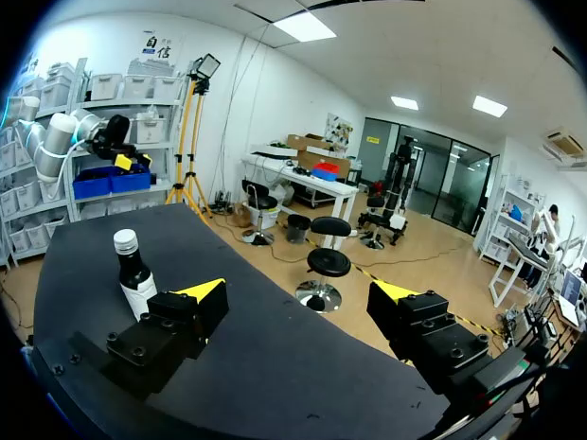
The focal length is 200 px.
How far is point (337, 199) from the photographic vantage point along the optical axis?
1731 millimetres

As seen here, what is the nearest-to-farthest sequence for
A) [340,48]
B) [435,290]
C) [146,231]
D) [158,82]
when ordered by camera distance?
[146,231], [158,82], [435,290], [340,48]

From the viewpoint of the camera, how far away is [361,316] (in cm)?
129.8

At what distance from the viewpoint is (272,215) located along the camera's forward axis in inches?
89.65

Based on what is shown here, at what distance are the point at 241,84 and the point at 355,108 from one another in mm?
3035

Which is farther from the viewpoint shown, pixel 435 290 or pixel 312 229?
pixel 435 290

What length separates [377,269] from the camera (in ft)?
6.266

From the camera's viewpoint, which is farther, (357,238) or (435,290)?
(357,238)

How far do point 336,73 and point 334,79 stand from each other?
363 millimetres

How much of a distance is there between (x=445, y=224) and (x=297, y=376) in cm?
496.6

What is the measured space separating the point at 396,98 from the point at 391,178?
184.5 cm

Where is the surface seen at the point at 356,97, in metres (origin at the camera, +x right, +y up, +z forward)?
(1.415, 2.790, 3.777)

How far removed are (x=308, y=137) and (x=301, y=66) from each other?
4.253ft

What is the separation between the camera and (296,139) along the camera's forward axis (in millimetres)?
2871

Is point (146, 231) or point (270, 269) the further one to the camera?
point (270, 269)

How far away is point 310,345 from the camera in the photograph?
32.6 cm

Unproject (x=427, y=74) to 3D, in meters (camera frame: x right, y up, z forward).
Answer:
(1.750, 1.931, 1.644)

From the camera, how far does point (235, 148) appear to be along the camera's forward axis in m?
2.505

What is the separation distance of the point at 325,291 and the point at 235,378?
1357 millimetres

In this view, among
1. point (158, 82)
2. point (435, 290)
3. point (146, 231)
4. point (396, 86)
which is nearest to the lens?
point (146, 231)

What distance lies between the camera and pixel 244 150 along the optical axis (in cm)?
263.3

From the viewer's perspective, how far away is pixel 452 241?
2.820m

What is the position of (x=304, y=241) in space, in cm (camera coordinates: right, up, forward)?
(12.2, -24.4, 223.3)
